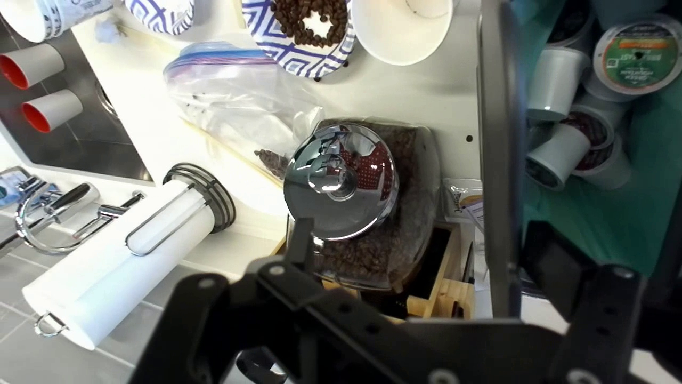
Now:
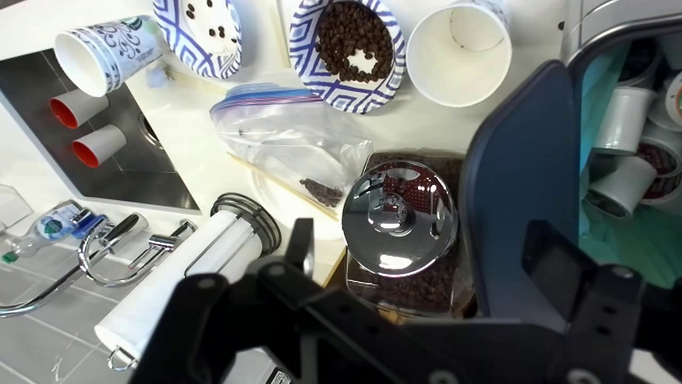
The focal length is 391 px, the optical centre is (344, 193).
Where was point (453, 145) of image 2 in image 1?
[402, 115]
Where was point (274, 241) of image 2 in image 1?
[227, 216]
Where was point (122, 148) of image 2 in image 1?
[78, 115]
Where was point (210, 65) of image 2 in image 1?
[162, 21]
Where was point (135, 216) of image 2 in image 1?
[86, 186]
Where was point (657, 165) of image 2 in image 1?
[591, 135]
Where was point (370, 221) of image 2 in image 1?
[310, 184]
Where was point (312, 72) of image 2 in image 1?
[266, 32]
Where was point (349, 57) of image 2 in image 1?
[305, 20]
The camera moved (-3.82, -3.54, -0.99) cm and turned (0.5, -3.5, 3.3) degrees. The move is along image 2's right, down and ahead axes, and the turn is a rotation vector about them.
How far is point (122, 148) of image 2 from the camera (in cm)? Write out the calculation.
Match in image 1: (78, 115)
Lens distortion: small
Without the rotation = (78, 115) rotated by (-0.5, 3.5, -3.3) degrees = (108, 136)
Shift in x = 108 - 122 = -14 px
Pixels from centre = 108 - 344 = -236 px
Depth = (focal length * move right - pixels from centre * move ahead) / shift = (391 * (-3.82) - (-236) * (-0.99)) / (-14) = (-1493.62 - 233.64) / (-14) = -1727.26 / (-14) = 123.4 cm
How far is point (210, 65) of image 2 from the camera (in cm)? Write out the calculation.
Match in image 1: (162, 21)
Lens distortion: small
Without the rotation = (162, 21) rotated by (-0.5, 3.5, -3.3) degrees = (182, 39)
Shift in x = 182 - 210 = -28 px
Pixels from centre = 182 - 344 = -162 px
Depth = (focal length * move right - pixels from centre * move ahead) / shift = (391 * (-3.82) - (-162) * (-0.99)) / (-28) = (-1493.62 - 160.38) / (-28) = -1654 / (-28) = 59.1 cm
